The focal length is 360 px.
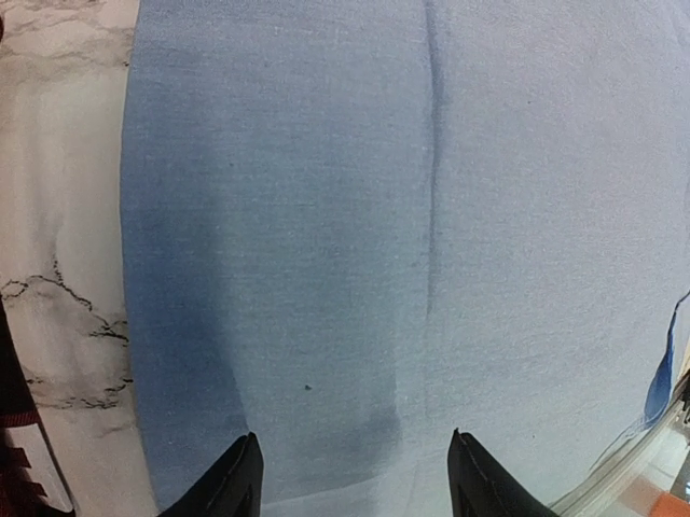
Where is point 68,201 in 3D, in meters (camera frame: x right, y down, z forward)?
(-0.076, -0.017, 0.076)

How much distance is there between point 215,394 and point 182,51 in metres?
0.100

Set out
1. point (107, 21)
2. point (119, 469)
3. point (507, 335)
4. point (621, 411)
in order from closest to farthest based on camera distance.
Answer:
point (107, 21), point (119, 469), point (507, 335), point (621, 411)

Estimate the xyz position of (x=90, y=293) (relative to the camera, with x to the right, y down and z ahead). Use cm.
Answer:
(-7.2, 0.8, 8.2)

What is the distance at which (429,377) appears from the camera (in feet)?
0.421

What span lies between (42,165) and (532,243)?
6.73 inches

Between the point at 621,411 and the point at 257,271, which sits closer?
the point at 257,271

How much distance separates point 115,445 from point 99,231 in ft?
0.224

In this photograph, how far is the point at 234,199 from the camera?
0.094 meters

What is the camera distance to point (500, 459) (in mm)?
158

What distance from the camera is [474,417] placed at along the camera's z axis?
0.469 ft

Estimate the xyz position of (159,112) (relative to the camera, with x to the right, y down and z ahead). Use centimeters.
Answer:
(-5.1, -4.1, 8.2)

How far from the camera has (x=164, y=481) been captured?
0.098 metres

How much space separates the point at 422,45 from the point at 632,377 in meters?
0.266

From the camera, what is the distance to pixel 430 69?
10.7 cm

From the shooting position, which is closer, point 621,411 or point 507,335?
point 507,335

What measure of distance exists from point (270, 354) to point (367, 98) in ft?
0.270

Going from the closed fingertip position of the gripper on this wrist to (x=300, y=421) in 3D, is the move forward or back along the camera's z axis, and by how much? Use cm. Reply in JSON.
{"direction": "forward", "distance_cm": 2.0}

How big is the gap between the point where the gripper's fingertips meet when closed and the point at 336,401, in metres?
0.025

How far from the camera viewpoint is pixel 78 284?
0.265 ft

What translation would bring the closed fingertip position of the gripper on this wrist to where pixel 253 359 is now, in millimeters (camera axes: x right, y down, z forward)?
(-30, -25, 10)

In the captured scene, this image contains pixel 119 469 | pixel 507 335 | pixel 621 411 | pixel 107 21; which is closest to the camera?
pixel 107 21

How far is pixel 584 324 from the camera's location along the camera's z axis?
0.162m

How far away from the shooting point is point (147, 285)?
88 mm

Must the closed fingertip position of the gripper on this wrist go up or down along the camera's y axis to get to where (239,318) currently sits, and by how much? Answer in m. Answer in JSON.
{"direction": "up", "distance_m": 0.038}
